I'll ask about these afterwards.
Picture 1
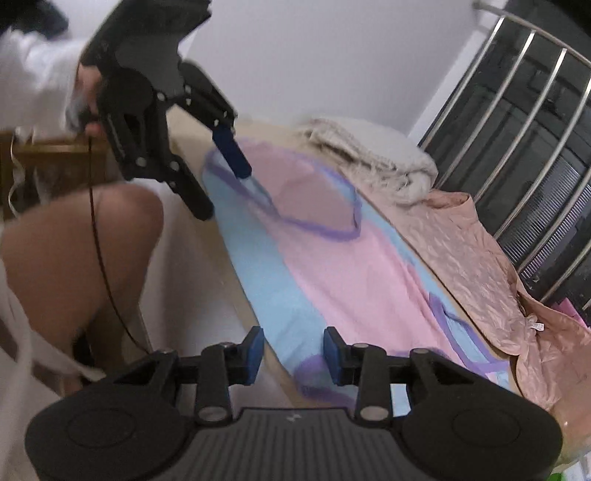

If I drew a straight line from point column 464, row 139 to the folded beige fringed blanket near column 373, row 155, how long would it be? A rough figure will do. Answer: Approx. 54 cm.
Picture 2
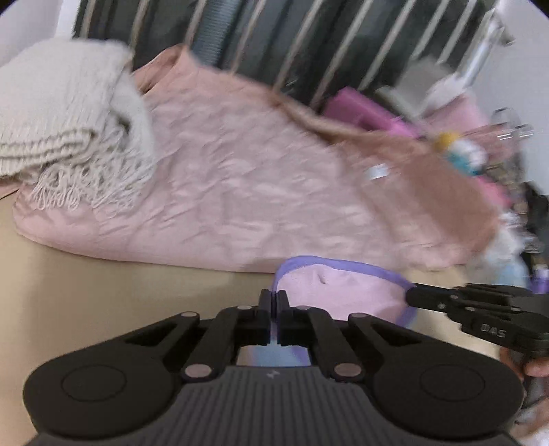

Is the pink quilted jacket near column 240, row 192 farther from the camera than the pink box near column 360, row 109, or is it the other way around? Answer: The pink box.
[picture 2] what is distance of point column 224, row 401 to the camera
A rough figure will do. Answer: Approx. 5 cm.
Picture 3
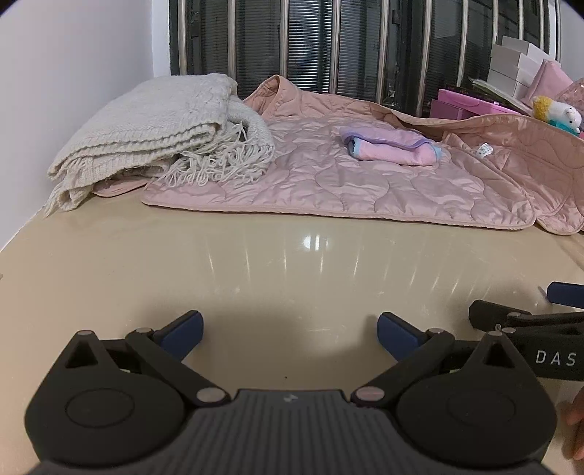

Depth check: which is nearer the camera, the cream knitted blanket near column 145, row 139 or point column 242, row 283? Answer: Point column 242, row 283.
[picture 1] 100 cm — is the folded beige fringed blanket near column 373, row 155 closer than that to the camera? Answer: Yes.
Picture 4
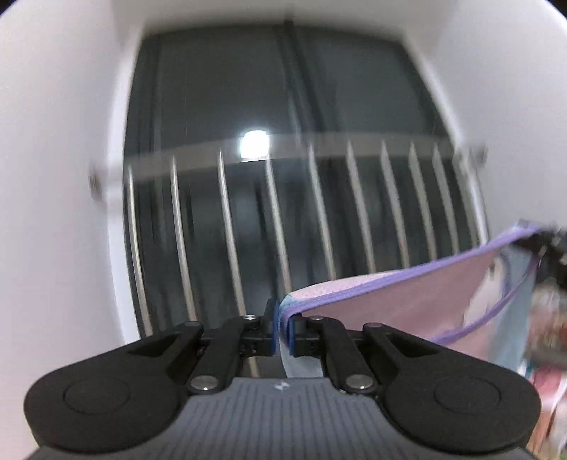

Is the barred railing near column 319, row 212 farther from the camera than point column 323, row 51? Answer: No.
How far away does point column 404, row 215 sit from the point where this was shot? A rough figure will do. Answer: Approx. 87 cm.
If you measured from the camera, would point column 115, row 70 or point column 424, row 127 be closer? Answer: Point column 115, row 70.
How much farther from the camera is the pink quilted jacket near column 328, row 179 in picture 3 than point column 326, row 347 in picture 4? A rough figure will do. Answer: 23 cm.
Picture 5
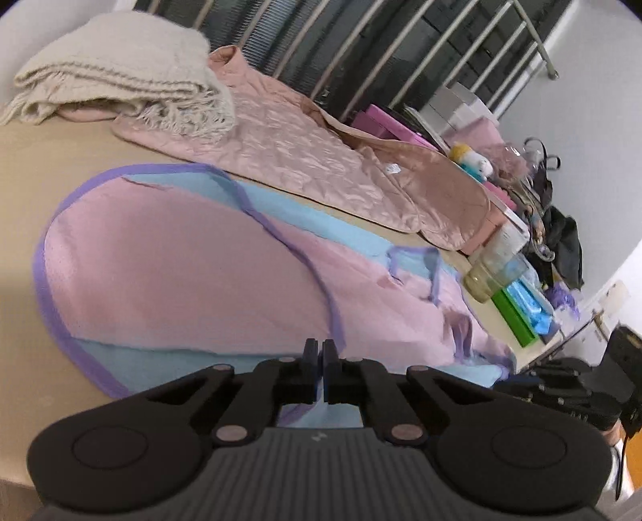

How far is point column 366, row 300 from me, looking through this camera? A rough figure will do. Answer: Approx. 29 cm.
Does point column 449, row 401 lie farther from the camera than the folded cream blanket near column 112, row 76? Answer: No.
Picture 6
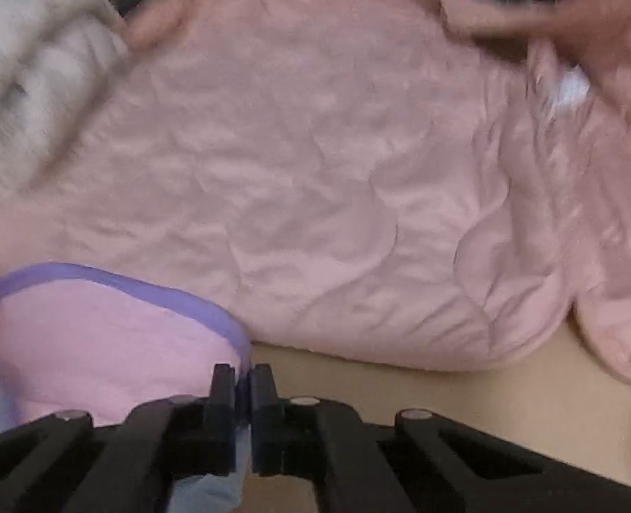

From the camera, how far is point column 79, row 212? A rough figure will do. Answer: Approx. 32 cm.
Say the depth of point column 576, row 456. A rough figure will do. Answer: Approx. 17 cm.
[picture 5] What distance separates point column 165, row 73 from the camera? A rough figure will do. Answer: Approx. 28 cm.
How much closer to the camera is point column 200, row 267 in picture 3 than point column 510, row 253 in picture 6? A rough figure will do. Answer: 5 cm.
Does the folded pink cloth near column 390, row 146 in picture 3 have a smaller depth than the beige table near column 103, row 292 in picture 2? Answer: No.
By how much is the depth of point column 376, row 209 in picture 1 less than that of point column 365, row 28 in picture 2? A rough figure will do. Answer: 8 cm.
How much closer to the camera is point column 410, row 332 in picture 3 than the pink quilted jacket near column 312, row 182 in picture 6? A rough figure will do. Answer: 21 cm.
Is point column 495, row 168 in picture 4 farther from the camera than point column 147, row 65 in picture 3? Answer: Yes.
